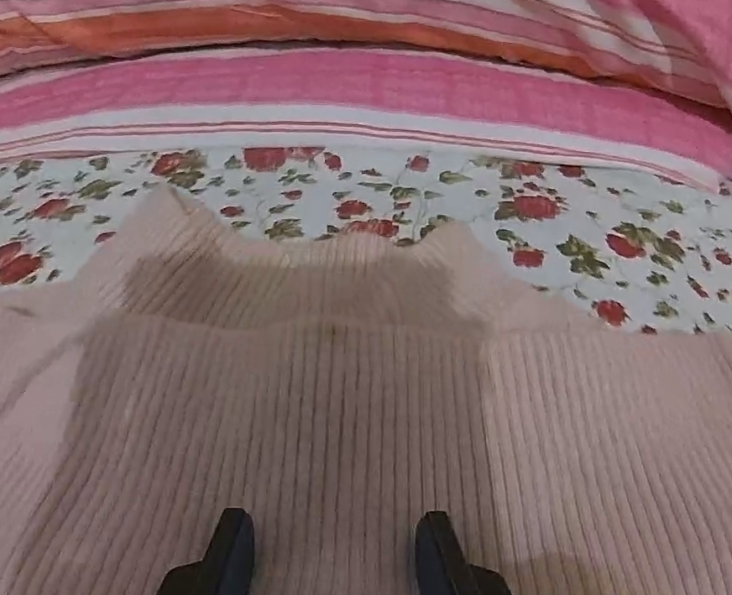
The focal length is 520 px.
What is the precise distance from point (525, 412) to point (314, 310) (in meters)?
0.07

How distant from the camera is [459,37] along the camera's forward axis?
29.2 centimetres

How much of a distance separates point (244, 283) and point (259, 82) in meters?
0.17

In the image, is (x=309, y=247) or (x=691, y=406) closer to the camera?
(x=691, y=406)

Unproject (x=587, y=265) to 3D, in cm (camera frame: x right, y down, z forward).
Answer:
(9.1, -1.6, 20.0)

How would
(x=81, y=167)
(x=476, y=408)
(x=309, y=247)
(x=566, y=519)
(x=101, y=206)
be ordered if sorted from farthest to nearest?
(x=81, y=167) > (x=101, y=206) > (x=309, y=247) > (x=476, y=408) > (x=566, y=519)

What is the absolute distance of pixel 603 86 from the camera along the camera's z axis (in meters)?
0.29

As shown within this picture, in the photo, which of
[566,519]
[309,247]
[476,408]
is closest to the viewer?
[566,519]

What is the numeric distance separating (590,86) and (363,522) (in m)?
0.30

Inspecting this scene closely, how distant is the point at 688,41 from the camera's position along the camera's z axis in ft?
0.77

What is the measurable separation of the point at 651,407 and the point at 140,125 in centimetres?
28.8

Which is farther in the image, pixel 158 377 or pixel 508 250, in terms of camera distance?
pixel 508 250

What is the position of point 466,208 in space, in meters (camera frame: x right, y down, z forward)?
(0.044, -0.040, 0.225)

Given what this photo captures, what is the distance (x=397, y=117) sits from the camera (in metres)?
0.27

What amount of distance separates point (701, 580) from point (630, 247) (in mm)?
154

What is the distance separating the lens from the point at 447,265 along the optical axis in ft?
0.59

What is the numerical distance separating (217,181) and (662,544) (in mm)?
233

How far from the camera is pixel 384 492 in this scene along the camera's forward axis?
0.12m

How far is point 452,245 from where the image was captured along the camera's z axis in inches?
7.31

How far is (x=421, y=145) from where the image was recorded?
0.848 ft

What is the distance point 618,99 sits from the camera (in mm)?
285

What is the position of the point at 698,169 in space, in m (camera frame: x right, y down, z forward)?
(0.200, -0.087, 0.262)

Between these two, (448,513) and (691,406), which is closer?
(448,513)
